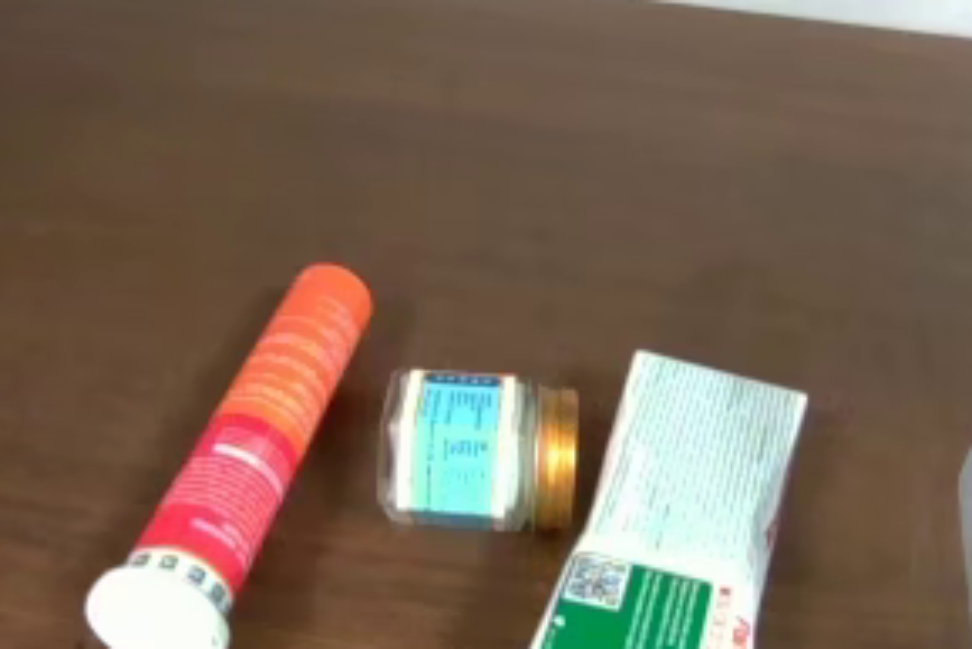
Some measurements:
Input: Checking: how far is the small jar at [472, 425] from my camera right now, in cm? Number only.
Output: 28.4
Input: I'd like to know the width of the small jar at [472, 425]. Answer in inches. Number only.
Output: 2.0
